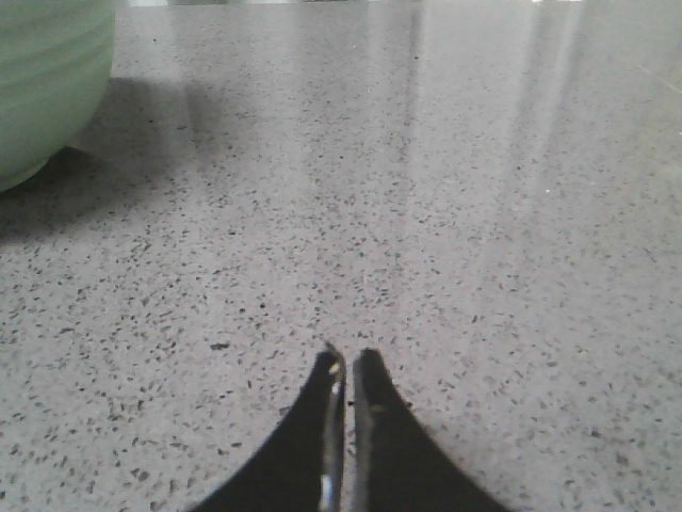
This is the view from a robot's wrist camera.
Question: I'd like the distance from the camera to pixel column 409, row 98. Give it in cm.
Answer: Maybe 35.1 cm.

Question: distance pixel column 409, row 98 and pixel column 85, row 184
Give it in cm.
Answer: 20.6 cm or so.

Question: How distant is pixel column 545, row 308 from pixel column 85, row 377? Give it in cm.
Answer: Approximately 15.7 cm.

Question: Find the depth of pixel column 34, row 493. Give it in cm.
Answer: That's 13.5 cm.

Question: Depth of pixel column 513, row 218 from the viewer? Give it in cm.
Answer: Pixel column 513, row 218 sits about 23.7 cm away.

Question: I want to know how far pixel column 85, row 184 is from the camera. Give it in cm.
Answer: It's about 25.9 cm away.

